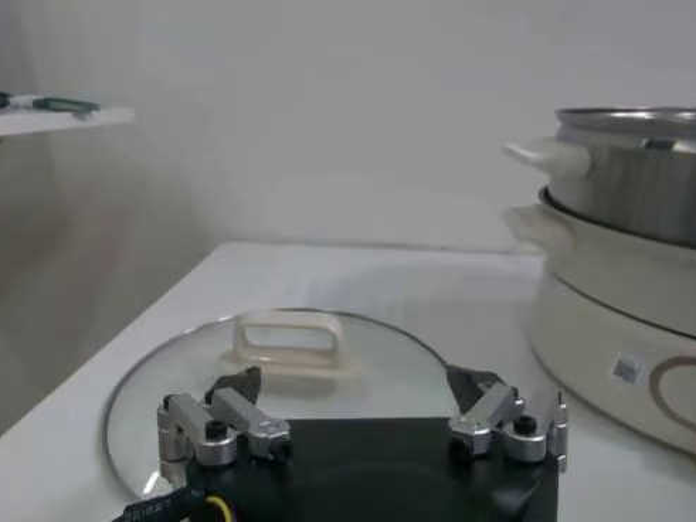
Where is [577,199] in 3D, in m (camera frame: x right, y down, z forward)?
(0.172, -0.046, 0.358)

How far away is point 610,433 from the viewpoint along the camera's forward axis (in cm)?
35.3

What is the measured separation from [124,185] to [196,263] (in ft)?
0.592

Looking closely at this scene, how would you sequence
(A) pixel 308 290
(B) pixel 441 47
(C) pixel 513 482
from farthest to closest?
(B) pixel 441 47 > (A) pixel 308 290 > (C) pixel 513 482

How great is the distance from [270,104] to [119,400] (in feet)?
1.629

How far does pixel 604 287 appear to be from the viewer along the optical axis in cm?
34.5

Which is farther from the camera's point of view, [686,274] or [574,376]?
[574,376]

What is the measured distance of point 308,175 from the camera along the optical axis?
0.741 metres

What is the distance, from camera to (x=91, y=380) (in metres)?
0.401

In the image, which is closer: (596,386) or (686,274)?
(686,274)

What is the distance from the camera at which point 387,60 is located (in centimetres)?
67.1

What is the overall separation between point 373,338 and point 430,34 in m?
0.436

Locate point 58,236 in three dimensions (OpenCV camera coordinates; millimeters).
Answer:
(-536, -46, 839)

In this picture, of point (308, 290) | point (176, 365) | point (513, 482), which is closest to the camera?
point (513, 482)

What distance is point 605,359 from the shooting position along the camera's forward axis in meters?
0.348

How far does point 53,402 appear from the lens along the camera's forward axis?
0.369 meters

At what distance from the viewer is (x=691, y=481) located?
31.2cm

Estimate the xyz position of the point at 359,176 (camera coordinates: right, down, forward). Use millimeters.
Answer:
(17, -130, 731)

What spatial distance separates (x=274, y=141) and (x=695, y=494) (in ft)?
2.098

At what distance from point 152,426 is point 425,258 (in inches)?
18.59

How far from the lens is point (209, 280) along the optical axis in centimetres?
62.5

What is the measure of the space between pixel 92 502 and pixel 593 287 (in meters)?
0.373

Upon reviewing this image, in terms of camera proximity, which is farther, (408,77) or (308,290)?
(408,77)
